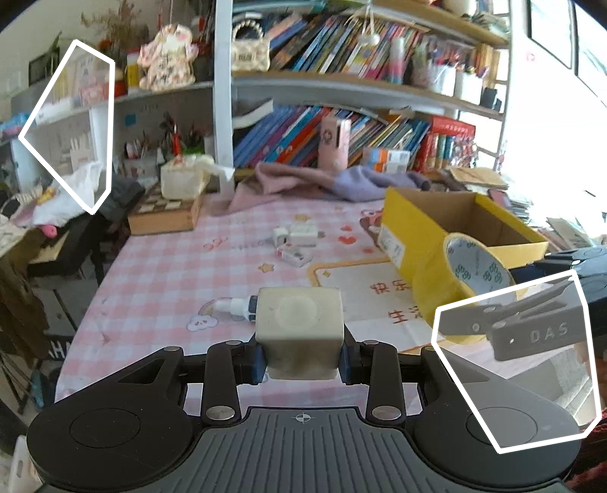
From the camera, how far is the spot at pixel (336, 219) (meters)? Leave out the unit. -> 0.622
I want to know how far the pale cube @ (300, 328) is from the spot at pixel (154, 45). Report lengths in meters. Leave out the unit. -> 0.746
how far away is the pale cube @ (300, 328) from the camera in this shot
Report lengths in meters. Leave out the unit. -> 0.111
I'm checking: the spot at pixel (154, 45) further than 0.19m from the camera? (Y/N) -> Y
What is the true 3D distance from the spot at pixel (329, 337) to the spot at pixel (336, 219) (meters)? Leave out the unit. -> 0.532
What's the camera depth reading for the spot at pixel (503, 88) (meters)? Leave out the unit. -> 0.690
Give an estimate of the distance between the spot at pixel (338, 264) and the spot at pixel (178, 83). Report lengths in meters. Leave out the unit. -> 0.587
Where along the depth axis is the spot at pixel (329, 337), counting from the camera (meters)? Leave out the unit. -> 0.108
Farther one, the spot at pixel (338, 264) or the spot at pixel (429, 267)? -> spot at pixel (338, 264)
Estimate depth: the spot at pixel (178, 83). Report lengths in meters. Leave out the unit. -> 0.551
